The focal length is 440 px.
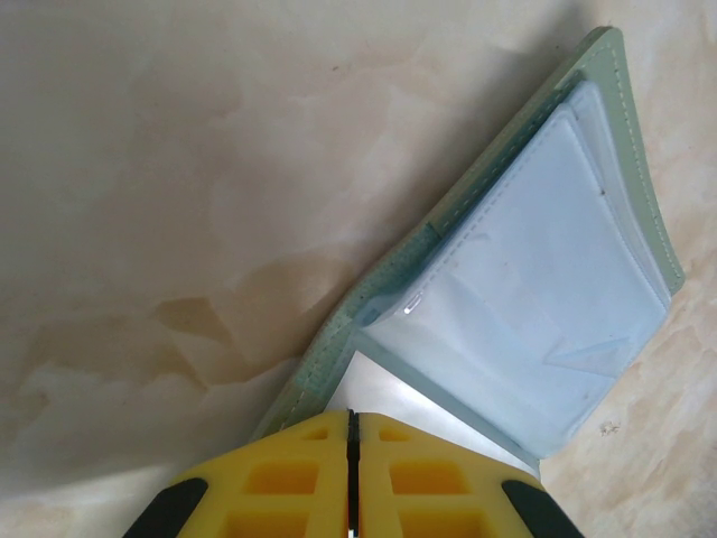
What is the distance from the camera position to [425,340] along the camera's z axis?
0.102 m

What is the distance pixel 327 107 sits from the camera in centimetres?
8.1

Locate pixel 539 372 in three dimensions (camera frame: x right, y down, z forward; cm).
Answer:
(5.2, 2.8, 12.1)

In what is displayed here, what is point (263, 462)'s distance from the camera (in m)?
0.070

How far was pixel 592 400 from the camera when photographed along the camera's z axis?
138mm

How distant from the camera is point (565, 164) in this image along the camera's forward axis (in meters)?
0.096

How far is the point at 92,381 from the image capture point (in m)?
0.078

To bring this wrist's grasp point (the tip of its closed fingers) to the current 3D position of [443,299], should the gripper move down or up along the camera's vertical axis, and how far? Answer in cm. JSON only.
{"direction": "up", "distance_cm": 2.8}

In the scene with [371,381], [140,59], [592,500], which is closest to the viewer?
[140,59]

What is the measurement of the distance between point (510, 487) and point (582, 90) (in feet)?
0.255

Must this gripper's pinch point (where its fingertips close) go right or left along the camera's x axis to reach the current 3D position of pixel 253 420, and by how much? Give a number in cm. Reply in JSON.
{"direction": "left", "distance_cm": 2.2}

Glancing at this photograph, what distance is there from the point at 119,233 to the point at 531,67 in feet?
0.302

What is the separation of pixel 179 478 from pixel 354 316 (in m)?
0.045

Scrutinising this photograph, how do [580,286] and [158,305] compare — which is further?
[580,286]

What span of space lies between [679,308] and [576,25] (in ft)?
0.422

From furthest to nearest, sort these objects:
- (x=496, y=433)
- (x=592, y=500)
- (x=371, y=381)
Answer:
(x=592, y=500)
(x=496, y=433)
(x=371, y=381)

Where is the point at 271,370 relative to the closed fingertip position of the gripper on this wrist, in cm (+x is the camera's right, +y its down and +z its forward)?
(-1.8, -1.3, 0.1)

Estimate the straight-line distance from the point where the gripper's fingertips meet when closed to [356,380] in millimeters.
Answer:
12

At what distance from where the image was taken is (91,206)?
0.225 feet

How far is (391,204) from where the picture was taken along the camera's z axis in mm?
94

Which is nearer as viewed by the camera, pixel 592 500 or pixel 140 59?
pixel 140 59

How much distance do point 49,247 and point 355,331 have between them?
58 mm

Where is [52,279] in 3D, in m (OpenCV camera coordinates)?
(-0.048, 0.001, 0.070)

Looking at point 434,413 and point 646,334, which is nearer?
point 434,413

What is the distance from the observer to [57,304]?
7.1 centimetres

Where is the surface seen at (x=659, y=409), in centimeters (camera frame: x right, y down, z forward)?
(14.1, 6.2, 19.9)
